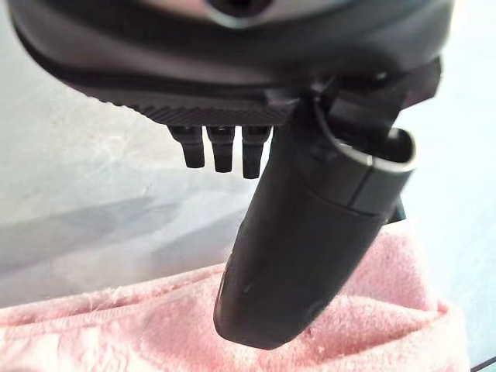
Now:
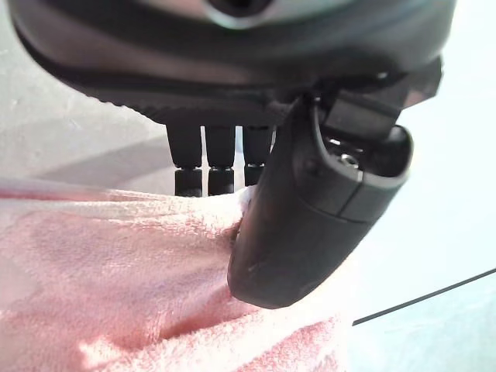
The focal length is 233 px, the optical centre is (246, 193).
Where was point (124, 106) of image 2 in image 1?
on the gripper
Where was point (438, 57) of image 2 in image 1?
on the gripper
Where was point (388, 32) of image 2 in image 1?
on the gripper
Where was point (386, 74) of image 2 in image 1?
on the gripper
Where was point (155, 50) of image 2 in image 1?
on the gripper
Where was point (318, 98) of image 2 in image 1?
on the gripper
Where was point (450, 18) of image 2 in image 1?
on the gripper
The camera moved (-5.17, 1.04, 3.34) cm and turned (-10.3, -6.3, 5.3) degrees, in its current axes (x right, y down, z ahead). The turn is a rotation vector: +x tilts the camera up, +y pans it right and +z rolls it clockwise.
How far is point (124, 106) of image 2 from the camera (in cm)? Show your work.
In image 1: it moves with the camera, so can't triangulate
Depth ≈ 4.8 cm
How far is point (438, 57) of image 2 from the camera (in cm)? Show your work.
In image 1: it moves with the camera, so can't triangulate
Depth ≈ 4.8 cm
